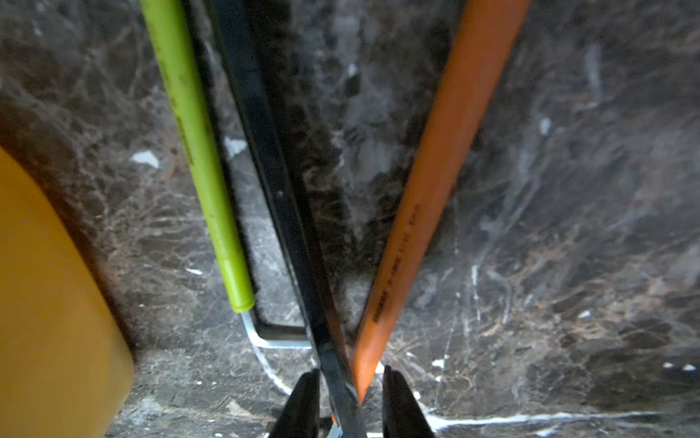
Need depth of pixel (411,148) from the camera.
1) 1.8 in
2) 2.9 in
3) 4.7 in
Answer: 2
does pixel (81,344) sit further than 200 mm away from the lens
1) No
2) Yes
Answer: 1
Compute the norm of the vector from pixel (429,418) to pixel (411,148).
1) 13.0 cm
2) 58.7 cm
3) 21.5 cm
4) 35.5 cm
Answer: 1
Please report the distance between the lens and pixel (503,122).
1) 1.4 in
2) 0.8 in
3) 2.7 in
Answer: 3
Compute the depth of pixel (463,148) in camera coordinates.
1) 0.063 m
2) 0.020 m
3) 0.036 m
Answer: 1
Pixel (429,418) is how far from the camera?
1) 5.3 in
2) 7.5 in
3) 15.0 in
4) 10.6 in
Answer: 1
